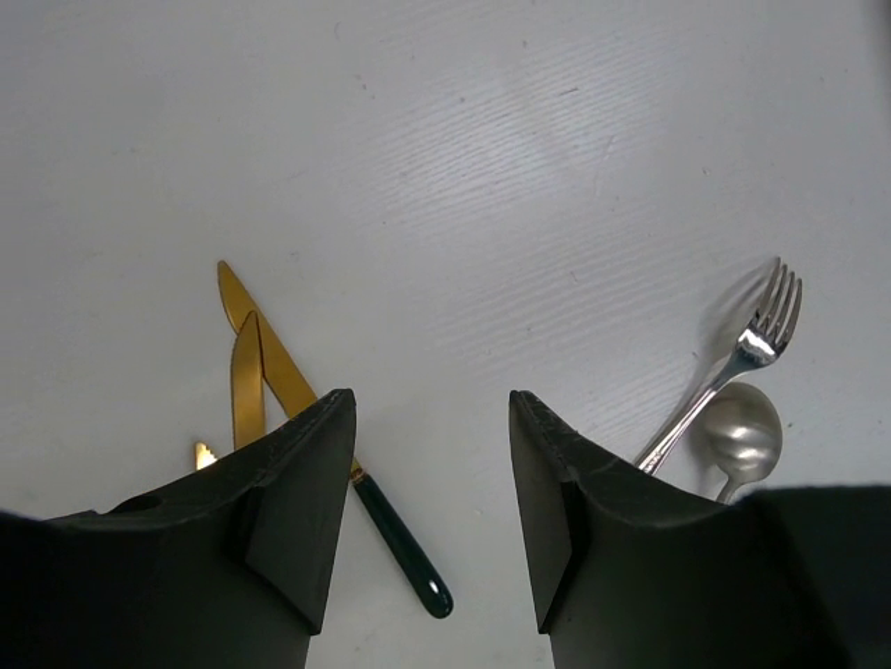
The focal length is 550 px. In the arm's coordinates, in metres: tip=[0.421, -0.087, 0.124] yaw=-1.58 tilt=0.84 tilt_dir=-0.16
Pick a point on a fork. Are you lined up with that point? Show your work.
Fork: at (762, 342)
Going straight down, the gripper lands at: (397, 363)
Offset right in the image ≈ 0.189 m
Offset up in the image ≈ 0.008 m
Image right, in the arm's axes = (cos(yaw), sin(yaw)) = (cos(-1.58), sin(-1.58)) = (-0.009, -1.000)
Image up, in the arm's axes = (-sin(yaw), cos(yaw)) = (1.000, -0.009)
Move = offset right × image right + offset up × image up = 0.189 × (-0.009, -1.000) + 0.008 × (1.000, -0.009) = (0.006, -0.189) m
Goal = tip + move = (0.421, -0.087) + (0.006, -0.189) = (0.427, -0.276) m
Length of the move = √(0.006² + (-0.189)²) = 0.189 m
Lined up (within 0.02 m)? 0.189 ≥ 0.02, so no
